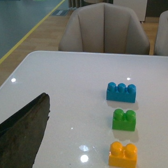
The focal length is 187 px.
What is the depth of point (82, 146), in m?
0.469
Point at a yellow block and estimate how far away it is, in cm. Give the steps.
Pixel: (123, 154)
Edge pixels: (109, 153), (137, 157)
Apparent size = √((137 - 109)² + (157 - 153)²) = 28 px
True size ≈ 6.2 cm
Depth = focal length × true size / apparent size = 187 × 6.2 / 28 = 41.4 cm
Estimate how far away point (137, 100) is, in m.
0.622
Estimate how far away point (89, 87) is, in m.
0.678
